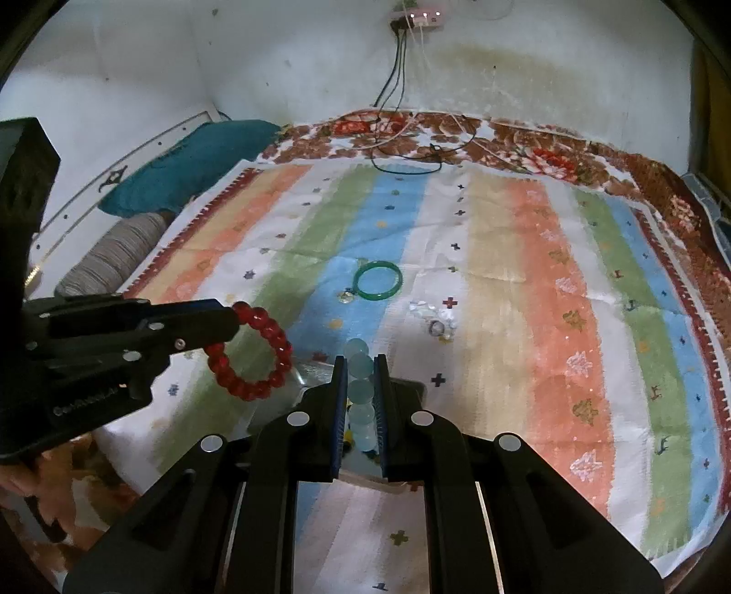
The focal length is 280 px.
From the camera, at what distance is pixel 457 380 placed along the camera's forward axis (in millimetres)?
293

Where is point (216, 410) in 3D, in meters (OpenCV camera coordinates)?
(-0.181, 0.136, 0.290)

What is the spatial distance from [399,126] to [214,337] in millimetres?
964

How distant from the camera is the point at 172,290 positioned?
1.515ft

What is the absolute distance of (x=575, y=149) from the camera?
632 millimetres

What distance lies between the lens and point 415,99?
0.803 meters

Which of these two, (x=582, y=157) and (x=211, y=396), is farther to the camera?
(x=582, y=157)

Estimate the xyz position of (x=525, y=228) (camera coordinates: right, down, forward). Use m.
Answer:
(0.307, -0.135, 0.465)

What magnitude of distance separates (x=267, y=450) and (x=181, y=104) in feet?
4.656

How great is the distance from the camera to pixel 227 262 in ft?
1.616

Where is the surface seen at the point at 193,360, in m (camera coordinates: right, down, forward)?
(-0.243, 0.087, 0.340)

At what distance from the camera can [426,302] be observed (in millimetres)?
372

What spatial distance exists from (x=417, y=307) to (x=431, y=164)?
0.498 metres

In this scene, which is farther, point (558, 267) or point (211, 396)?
point (558, 267)

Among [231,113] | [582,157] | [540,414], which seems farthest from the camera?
[231,113]

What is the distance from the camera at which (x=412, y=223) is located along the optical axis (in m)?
0.506

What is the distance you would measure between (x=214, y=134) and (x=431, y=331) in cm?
105.4

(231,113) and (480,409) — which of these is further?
(231,113)

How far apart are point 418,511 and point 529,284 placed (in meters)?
0.338

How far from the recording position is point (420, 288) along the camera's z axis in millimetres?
392

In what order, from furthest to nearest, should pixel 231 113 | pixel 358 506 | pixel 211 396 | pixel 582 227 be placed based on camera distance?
pixel 231 113, pixel 582 227, pixel 211 396, pixel 358 506

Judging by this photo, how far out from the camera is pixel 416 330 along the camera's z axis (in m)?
0.348

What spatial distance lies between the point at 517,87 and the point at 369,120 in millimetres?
555
